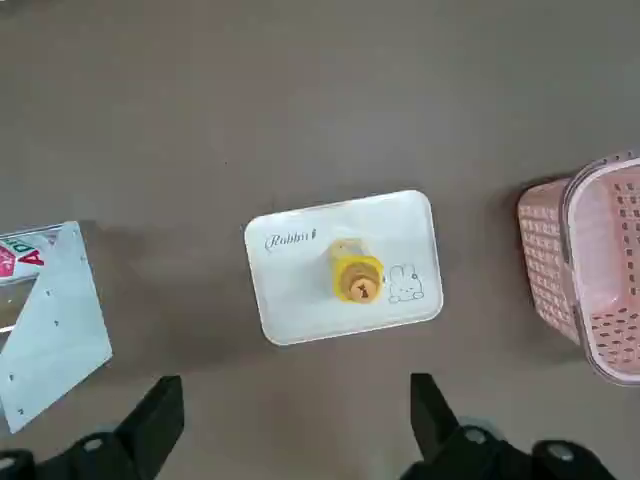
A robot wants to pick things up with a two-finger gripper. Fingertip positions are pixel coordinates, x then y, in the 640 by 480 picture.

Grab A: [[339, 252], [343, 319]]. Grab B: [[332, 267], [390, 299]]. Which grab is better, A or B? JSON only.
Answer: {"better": "B", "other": "slips"}

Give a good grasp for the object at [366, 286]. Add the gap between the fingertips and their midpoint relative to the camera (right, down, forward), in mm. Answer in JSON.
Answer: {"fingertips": [[355, 251], [360, 318]], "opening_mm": 81, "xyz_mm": [43, 51, 460]}

